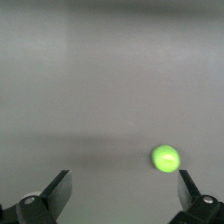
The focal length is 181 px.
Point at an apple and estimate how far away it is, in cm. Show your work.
Position in the image: (166, 158)
Edge pixels: (151, 158), (179, 158)
Size in pixels = 179 - 151 = 28 px
Actual size ≈ 8.0 cm
Distance from the camera = focal length × actual size / size in pixels = 181 × 8.0 / 28 = 51.7 cm
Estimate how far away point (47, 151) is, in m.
0.57
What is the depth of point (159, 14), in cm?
50.6
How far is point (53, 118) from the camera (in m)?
0.55
